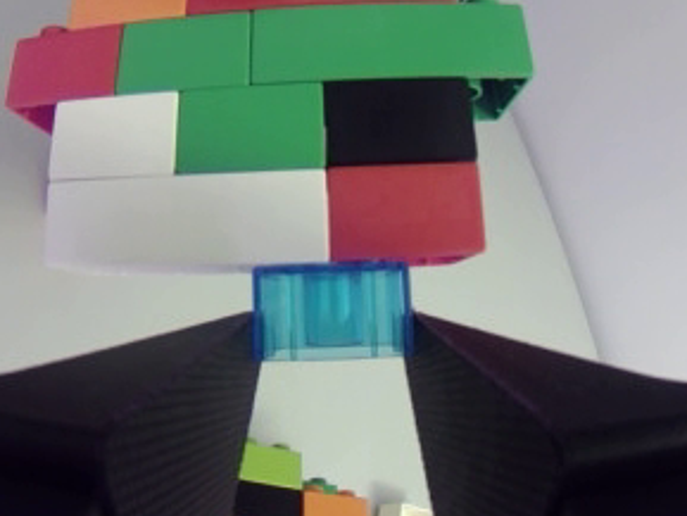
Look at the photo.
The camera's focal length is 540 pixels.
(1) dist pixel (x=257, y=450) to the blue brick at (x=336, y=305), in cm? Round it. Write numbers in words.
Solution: Fifteen centimetres.
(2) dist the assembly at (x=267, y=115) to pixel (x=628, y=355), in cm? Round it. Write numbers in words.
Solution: Sixty-seven centimetres.
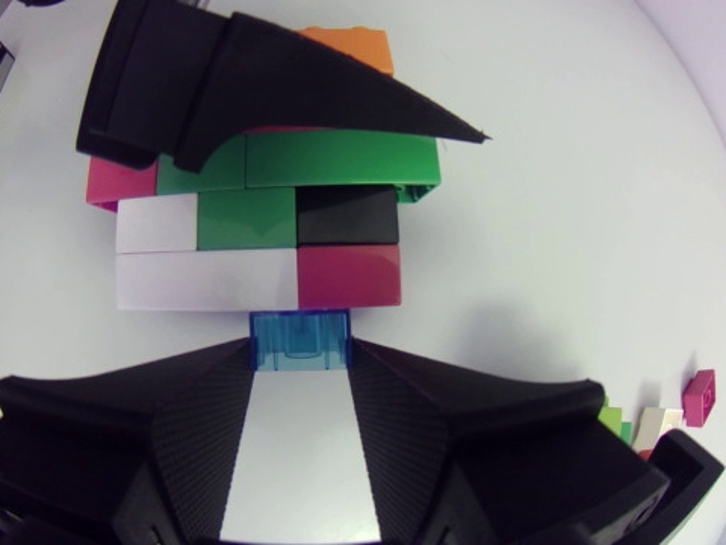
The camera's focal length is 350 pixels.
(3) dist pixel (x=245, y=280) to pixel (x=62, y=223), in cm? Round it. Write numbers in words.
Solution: Twelve centimetres.
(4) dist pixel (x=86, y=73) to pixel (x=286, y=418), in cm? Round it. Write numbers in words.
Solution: Twenty-four centimetres.
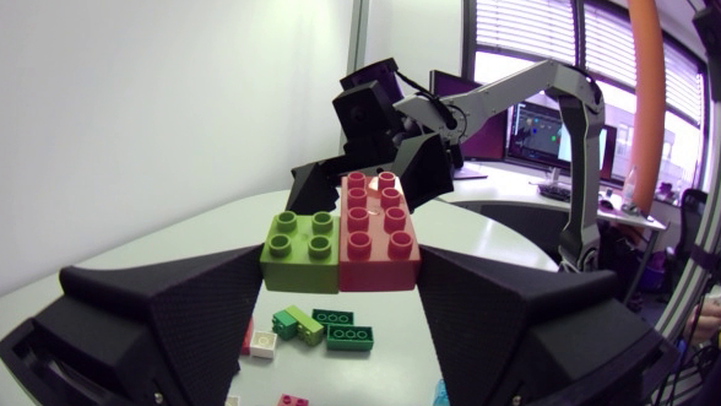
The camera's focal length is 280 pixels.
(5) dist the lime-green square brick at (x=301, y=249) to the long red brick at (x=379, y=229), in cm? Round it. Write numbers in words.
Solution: Four centimetres.
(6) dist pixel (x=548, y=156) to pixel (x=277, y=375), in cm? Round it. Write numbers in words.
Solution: One hundred eighty-four centimetres.
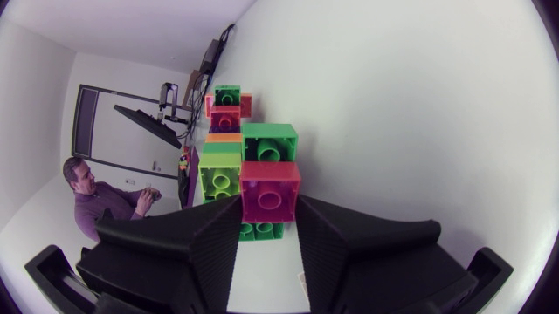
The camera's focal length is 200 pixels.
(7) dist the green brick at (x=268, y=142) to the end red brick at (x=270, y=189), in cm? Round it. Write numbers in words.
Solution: Three centimetres.
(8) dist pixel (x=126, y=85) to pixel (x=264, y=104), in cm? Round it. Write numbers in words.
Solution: Two hundred seventy-three centimetres.
